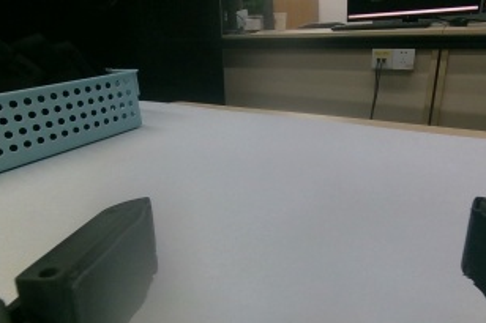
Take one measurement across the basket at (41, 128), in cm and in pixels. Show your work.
True size: about 8.1 cm
Opposite edges: (33, 88), (46, 156)
Apparent size = sqrt((46 - 33)^2 + (156 - 88)^2) = 69 px
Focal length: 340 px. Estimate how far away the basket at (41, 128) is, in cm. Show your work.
Distance from the camera = focal length * true size / apparent size = 340 * 8.1 / 69 = 39.9 cm
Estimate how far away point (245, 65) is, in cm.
172.4
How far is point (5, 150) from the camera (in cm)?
38.2
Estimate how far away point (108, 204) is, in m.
0.312
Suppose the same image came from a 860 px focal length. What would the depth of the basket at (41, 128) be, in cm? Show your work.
Distance from the camera = focal length * true size / apparent size = 860 * 8.1 / 69 = 101.0 cm
